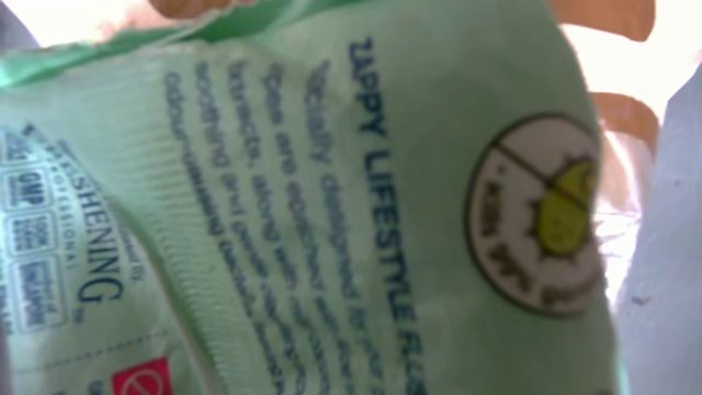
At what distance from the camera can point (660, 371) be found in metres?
0.092

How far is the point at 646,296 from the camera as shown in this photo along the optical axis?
0.296 ft

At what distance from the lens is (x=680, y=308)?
89mm

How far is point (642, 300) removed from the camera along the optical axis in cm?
9.0

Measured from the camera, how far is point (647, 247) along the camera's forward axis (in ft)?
0.291

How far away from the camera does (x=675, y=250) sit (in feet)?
0.287

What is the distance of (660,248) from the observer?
8.8 centimetres
